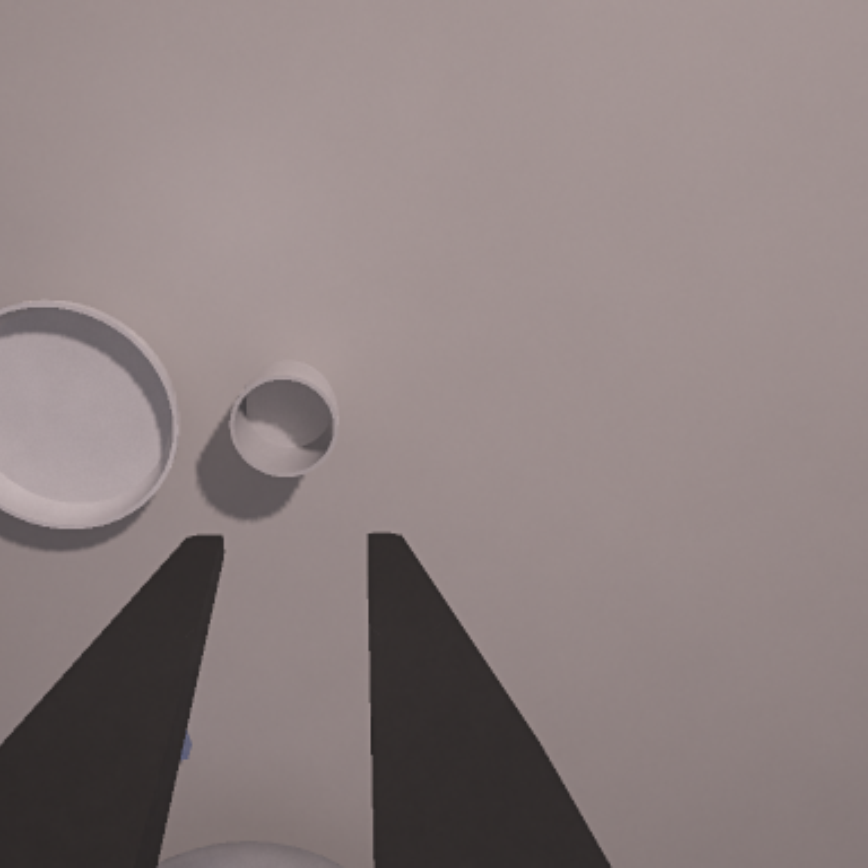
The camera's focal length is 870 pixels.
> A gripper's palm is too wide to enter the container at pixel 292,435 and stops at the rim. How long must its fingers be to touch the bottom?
18 mm
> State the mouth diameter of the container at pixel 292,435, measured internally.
30 mm
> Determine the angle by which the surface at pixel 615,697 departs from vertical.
90 degrees
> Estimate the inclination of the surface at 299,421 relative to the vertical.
90 degrees
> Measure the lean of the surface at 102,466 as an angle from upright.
90 degrees
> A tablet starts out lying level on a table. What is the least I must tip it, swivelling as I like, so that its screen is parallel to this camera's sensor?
21 degrees
